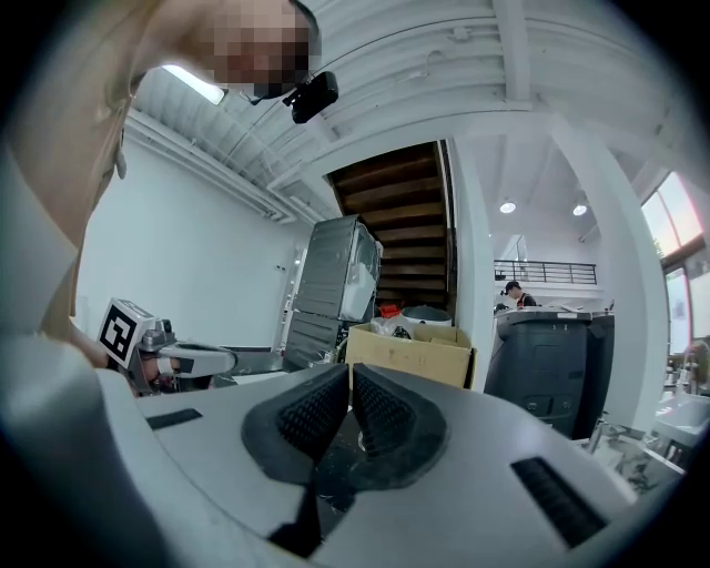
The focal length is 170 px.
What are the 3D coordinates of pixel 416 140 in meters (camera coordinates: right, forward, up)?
(0.545, 1.138, 1.198)

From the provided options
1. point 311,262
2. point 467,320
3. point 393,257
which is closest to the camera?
point 467,320

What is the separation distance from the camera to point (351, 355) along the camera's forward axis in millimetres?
753

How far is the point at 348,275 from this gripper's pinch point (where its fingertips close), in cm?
115.7

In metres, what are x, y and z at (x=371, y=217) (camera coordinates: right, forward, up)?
(0.236, 2.091, 0.809)

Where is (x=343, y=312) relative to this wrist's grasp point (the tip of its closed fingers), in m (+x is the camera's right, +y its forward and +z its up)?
(-0.062, 1.097, -0.179)

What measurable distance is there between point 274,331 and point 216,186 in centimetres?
268.9

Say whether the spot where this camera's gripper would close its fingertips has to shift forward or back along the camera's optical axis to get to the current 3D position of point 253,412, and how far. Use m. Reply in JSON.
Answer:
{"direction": "back", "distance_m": 0.058}

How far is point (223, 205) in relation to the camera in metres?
2.112

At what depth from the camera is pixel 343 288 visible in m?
1.215

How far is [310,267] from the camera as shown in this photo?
144.8 cm

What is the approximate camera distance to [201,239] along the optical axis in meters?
1.900

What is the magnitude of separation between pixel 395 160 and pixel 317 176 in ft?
2.971

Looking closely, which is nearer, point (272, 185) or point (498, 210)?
point (272, 185)

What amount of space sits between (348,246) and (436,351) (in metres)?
0.962

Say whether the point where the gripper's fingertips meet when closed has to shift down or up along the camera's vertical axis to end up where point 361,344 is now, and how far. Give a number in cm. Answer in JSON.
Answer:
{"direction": "down", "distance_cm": 23.7}

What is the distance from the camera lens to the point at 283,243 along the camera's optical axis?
122.32 inches

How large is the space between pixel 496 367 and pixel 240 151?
339.2 centimetres

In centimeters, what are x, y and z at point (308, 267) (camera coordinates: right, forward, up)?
(-38.7, 145.2, 11.0)

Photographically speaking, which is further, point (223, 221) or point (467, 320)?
point (223, 221)

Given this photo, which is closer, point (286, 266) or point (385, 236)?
point (385, 236)

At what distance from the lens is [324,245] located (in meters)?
1.428

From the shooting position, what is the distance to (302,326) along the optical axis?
1319 mm

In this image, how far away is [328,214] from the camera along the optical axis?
274.8 centimetres

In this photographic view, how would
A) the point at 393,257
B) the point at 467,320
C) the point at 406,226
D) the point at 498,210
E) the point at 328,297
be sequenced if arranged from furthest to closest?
the point at 498,210
the point at 393,257
the point at 406,226
the point at 328,297
the point at 467,320

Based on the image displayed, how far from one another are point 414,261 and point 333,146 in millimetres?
1775

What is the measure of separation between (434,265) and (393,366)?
6.265 feet
